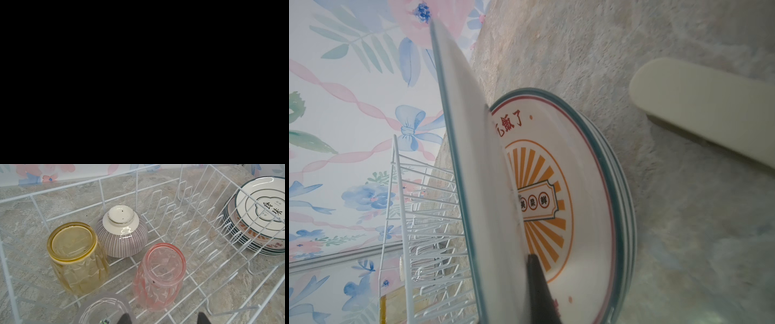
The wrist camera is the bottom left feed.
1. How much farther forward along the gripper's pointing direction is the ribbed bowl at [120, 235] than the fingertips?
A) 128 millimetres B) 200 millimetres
B
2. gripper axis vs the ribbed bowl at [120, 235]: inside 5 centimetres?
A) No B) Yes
A
